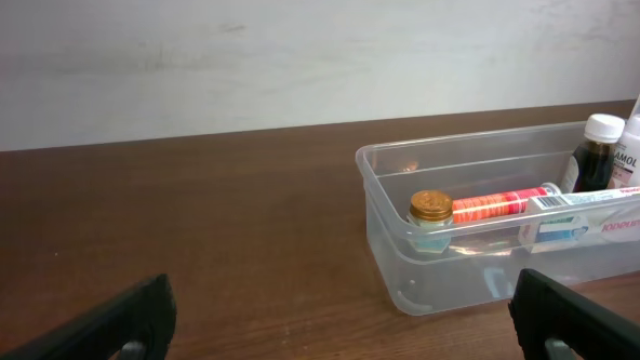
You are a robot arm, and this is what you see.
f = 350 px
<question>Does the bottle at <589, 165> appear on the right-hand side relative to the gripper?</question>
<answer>yep</answer>
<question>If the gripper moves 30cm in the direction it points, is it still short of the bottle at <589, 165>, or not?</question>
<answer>nope</answer>
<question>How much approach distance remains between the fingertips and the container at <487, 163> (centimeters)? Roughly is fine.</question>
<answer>about 26cm</answer>
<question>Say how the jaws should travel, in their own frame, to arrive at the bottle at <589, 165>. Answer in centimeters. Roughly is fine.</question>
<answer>right by 25cm, down by 8cm, forward by 25cm</answer>
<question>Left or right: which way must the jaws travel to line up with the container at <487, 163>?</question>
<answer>right</answer>
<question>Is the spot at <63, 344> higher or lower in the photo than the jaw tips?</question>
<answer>lower</answer>
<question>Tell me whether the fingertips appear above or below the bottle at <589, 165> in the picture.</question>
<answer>below</answer>
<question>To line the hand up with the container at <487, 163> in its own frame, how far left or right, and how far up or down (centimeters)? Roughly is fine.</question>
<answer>right by 15cm, down by 9cm</answer>
